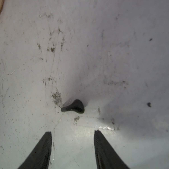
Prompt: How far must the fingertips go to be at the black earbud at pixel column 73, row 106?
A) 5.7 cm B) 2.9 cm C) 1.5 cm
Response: B

